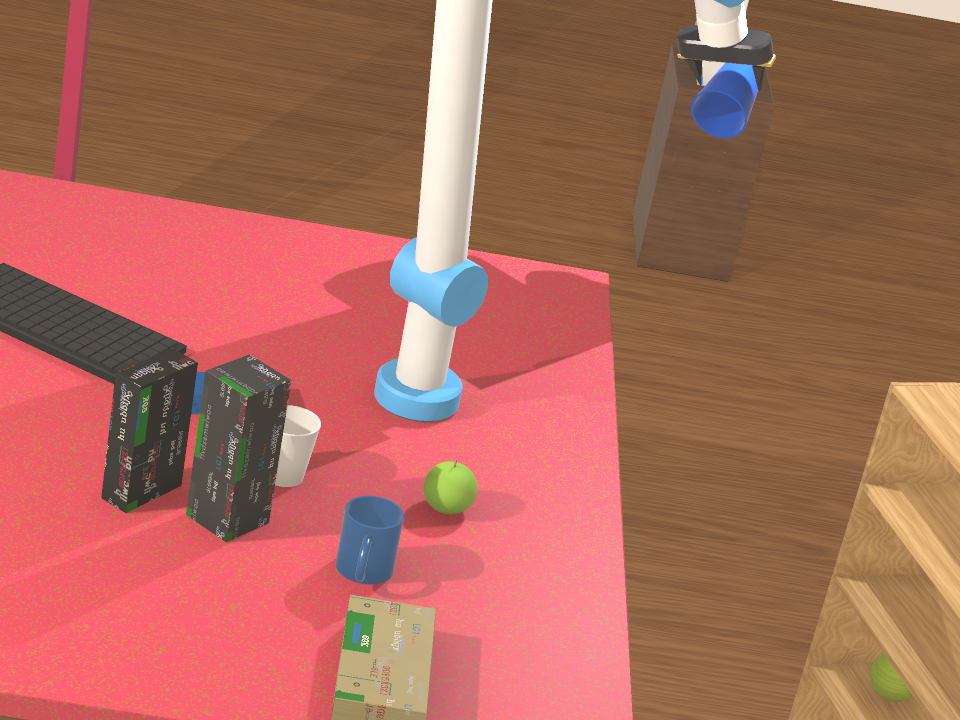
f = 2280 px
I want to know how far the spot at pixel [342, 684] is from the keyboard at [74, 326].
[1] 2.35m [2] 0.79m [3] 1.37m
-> [2] 0.79m
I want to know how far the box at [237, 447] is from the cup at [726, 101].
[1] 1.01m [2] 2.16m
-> [1] 1.01m
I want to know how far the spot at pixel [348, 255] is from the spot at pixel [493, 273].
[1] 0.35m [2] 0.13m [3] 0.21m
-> [3] 0.21m
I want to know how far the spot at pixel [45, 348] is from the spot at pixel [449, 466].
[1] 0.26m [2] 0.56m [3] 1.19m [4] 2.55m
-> [2] 0.56m
